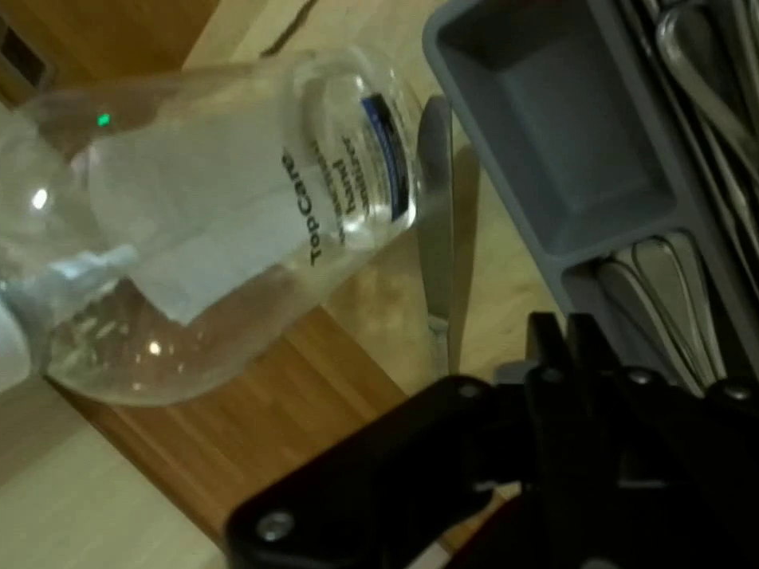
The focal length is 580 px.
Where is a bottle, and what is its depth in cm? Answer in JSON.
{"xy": [223, 191], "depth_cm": 17.2}
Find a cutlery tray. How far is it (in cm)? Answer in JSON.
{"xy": [587, 136], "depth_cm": 27.2}
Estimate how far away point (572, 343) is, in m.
0.154
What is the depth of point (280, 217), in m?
0.185
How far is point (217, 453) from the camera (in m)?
2.135
